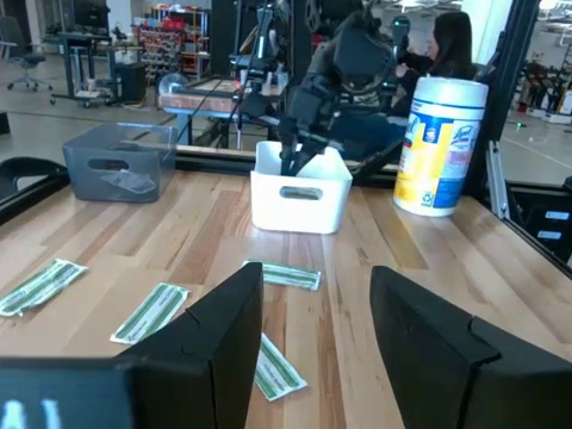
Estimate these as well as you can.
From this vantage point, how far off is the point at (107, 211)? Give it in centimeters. That's 56.1 centimeters.
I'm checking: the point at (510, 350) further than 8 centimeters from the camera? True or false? false
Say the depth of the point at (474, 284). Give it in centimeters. Around 45.5 centimeters.
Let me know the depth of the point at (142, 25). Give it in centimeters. 438.1 centimeters or so.
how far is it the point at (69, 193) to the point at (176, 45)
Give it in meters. 4.419 meters or so.
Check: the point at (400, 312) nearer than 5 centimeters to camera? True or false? false
